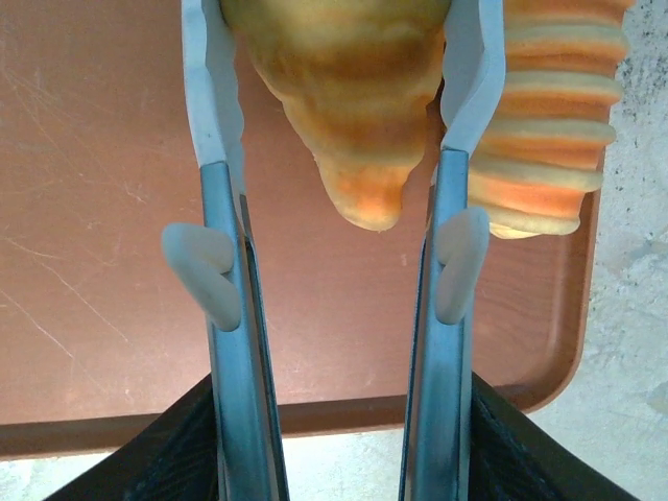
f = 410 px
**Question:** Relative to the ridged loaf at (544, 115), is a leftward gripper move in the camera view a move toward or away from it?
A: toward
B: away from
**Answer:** B

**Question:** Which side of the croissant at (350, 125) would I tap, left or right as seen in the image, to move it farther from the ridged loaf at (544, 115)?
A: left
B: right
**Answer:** B

